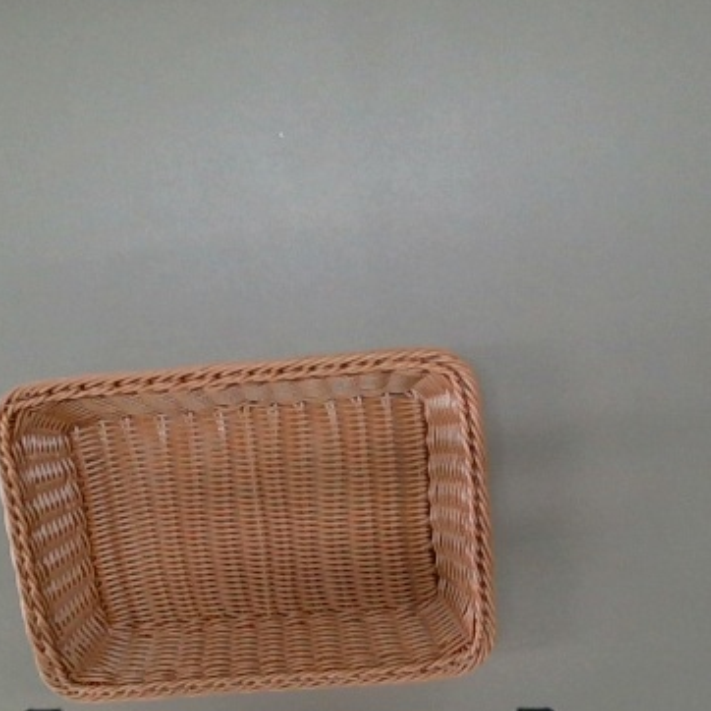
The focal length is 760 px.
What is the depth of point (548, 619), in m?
0.604
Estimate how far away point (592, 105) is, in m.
0.532
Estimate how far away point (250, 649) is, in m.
0.585
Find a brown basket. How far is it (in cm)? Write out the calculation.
Position in the image: (226, 527)
Opposite edges: (13, 547), (485, 509)
Apparent span = sqrt((485 - 13)^2 + (547 - 509)^2) = 474 px
True span: about 33.9 cm
Depth = focal length * true span / apparent span = 760 * 33.9 / 474 = 54.4 cm
